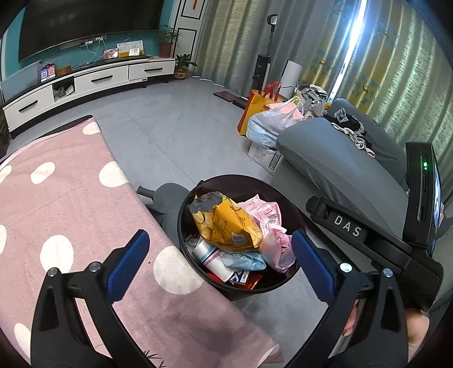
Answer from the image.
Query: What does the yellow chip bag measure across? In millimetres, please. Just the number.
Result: 74
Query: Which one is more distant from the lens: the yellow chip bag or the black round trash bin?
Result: black round trash bin
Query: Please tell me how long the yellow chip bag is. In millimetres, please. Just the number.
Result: 125
